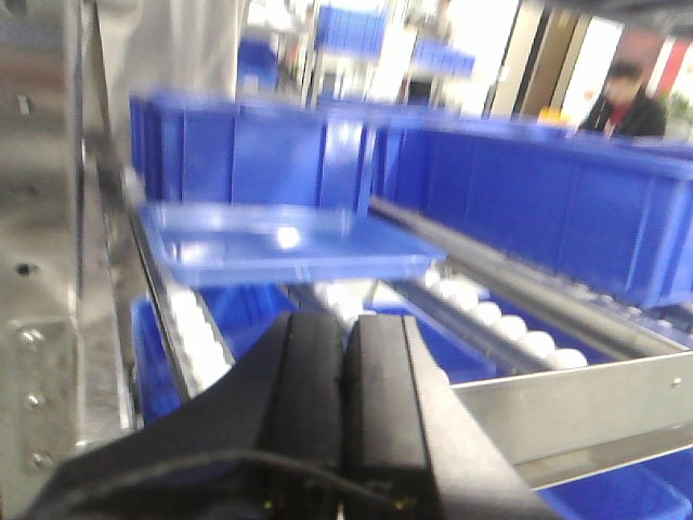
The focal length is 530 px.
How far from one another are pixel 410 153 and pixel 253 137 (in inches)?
12.22

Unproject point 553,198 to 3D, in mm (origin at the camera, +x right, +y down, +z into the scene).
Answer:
(293, -48, 711)

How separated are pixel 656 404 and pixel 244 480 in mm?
487

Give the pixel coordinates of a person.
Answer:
(628, 104)

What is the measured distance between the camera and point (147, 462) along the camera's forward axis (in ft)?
0.203

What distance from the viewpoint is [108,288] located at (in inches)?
16.43

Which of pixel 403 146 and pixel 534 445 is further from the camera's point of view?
pixel 403 146

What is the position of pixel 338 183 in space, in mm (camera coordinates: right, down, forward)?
(8, -79, 813)

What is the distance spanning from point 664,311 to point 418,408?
686 millimetres

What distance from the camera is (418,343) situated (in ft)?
0.336

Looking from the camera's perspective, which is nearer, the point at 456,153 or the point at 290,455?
the point at 290,455

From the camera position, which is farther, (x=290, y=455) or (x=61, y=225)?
(x=61, y=225)

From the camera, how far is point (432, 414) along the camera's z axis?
0.265 feet

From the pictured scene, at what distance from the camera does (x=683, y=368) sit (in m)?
0.447

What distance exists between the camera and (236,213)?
739 mm

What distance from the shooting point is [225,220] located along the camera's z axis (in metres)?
0.726

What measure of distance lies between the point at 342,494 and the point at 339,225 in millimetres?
716

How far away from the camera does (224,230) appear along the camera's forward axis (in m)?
0.710
